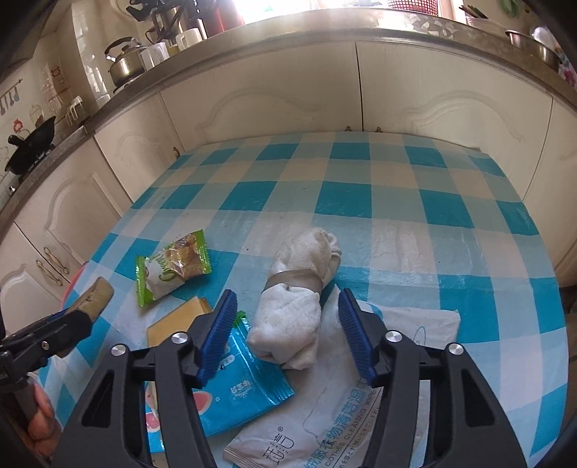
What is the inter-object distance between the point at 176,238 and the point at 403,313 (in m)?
0.230

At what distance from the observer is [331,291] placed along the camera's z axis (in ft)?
0.478

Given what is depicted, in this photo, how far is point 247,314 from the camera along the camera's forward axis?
0.153 m

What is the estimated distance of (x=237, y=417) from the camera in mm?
89

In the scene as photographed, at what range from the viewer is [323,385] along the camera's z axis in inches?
3.90

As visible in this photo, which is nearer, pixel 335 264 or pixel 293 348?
pixel 293 348

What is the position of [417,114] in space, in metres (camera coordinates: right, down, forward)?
(0.208, -0.203, 0.277)

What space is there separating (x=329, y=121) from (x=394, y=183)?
18.7 cm

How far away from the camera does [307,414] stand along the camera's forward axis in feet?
0.291

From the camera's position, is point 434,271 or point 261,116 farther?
point 261,116

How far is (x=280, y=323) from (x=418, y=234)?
14.6 centimetres

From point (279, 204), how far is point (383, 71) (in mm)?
265

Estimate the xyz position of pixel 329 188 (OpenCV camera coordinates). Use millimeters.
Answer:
(44, -56, 239)

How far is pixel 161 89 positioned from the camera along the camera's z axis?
1.113 ft

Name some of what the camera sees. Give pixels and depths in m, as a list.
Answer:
- white wipes pouch (346, 413): 0.085 m
- blue wipes packet (245, 392): 0.099 m
- tan card (177, 324): 0.135 m
- green snack wrapper (171, 268): 0.172 m

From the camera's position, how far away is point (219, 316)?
89 mm

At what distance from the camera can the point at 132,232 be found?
0.258 meters

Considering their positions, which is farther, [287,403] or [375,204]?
[375,204]
